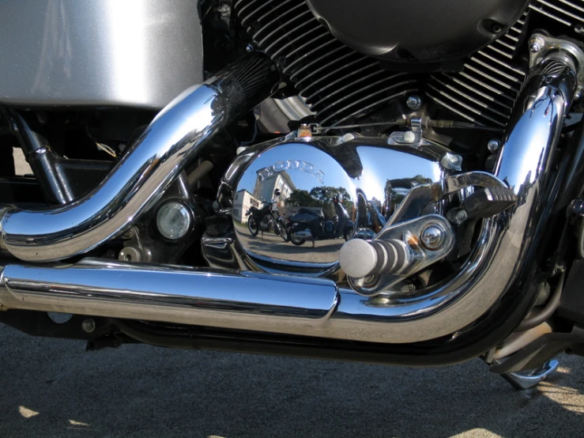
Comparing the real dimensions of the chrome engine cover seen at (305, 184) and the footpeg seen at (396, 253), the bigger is the chrome engine cover.
